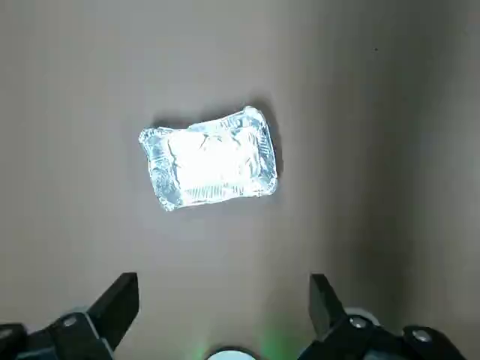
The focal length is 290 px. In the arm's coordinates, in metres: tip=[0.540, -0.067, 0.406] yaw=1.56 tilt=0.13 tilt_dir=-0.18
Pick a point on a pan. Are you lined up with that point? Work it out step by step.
Pan: pixel (208, 159)
Going straight down, the gripper lands at: (245, 156)
Offset right in the picture ≈ -0.067 m
Offset up in the picture ≈ -0.006 m
Picture right, in the arm's axes = (cos(yaw), sin(yaw)) = (cos(1.56), sin(1.56)) = (0.011, 1.000)
Picture up, in the arm's axes = (-sin(yaw), cos(yaw)) = (-1.000, 0.011)
Move = offset right * picture right + offset up * picture up = -0.067 * (0.011, 1.000) + (-0.006) * (-1.000, 0.011) = (0.005, -0.067) m
New position = tip + move = (0.540, -0.067) + (0.005, -0.067) = (0.545, -0.134) m
Distance to move = sqrt(0.005^2 + (-0.067)^2) = 0.067 m
Lined up (within 0.02 m)? 0.067 >= 0.02, so no
